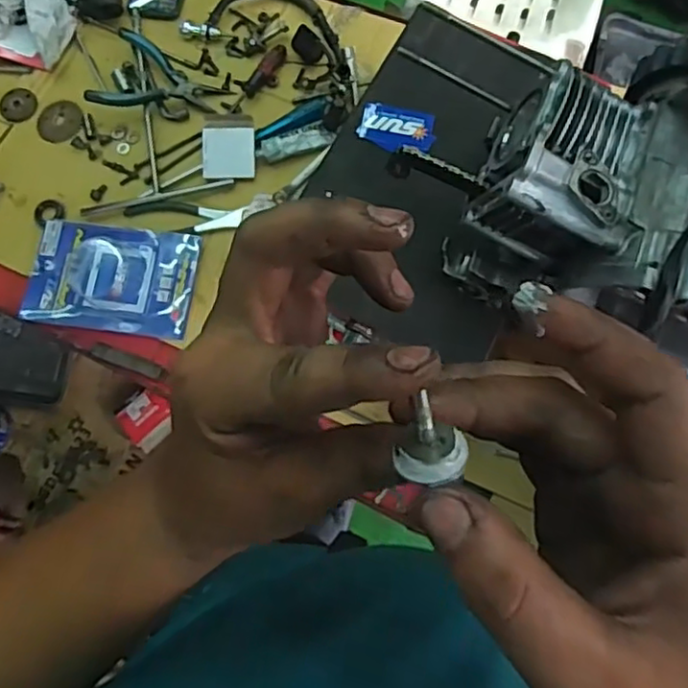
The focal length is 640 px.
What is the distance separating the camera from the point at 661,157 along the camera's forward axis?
1.455 ft

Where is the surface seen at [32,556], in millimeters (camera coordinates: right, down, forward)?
(-139, 88, 310)

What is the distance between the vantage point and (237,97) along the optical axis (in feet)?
2.727

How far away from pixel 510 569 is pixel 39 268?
74.8 cm

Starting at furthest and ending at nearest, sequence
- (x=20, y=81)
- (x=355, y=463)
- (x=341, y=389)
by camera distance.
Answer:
1. (x=20, y=81)
2. (x=355, y=463)
3. (x=341, y=389)

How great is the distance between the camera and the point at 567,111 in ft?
1.378

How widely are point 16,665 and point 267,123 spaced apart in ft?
2.178

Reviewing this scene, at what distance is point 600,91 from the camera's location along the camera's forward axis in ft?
1.429

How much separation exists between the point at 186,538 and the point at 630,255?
329 mm

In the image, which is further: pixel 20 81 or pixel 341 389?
pixel 20 81

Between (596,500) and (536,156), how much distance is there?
0.268 m

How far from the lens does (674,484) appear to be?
0.193 m

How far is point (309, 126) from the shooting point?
80.5cm

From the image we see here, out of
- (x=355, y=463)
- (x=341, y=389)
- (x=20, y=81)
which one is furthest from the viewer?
(x=20, y=81)

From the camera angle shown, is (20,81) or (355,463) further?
(20,81)

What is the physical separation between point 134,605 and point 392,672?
10.7 centimetres

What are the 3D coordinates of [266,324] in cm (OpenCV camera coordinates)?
(-2.6, -0.9, 21.9)

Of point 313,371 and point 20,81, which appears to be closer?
point 313,371

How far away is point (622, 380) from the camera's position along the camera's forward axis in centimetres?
19.3

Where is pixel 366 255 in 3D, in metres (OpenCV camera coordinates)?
(0.007, -0.033, 0.222)

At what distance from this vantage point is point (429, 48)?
2.213 feet

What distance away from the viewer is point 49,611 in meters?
0.291

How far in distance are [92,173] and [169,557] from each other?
2.233 ft
